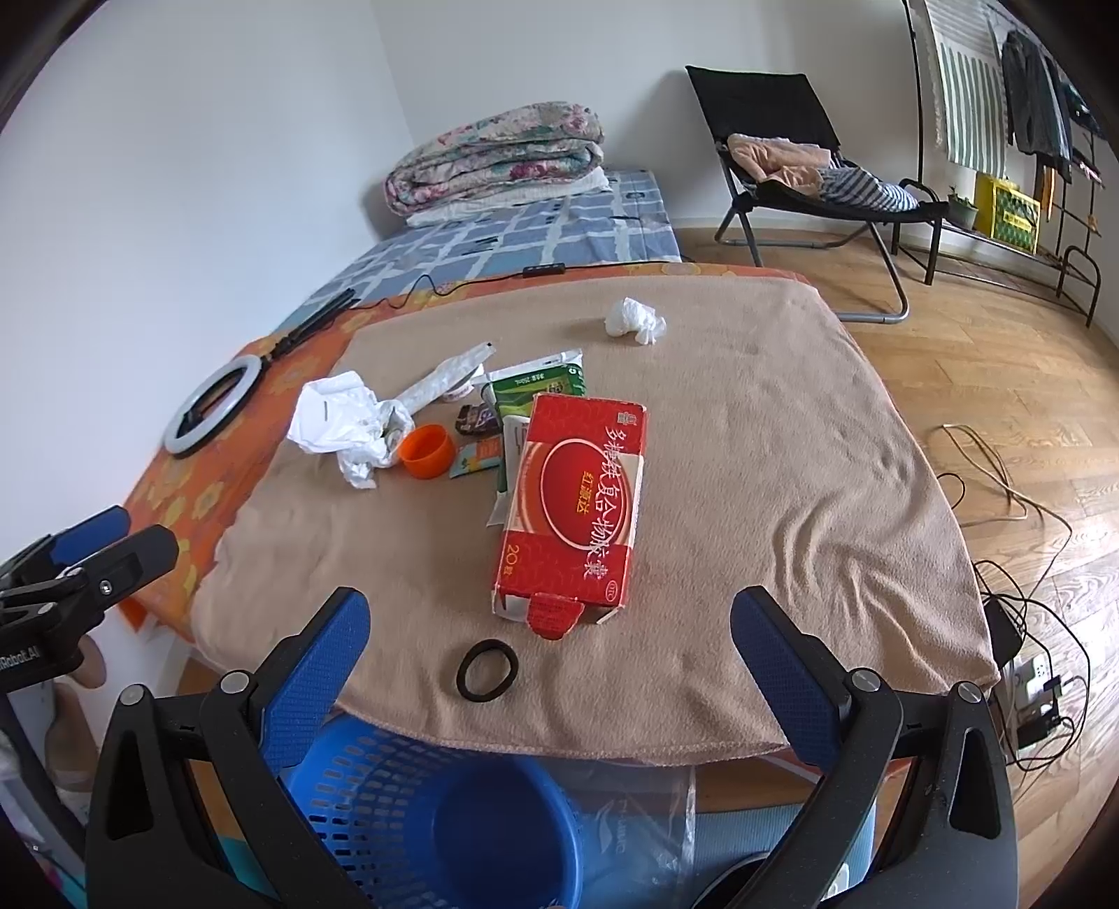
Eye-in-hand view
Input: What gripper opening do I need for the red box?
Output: about 76 mm
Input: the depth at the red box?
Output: about 254 mm
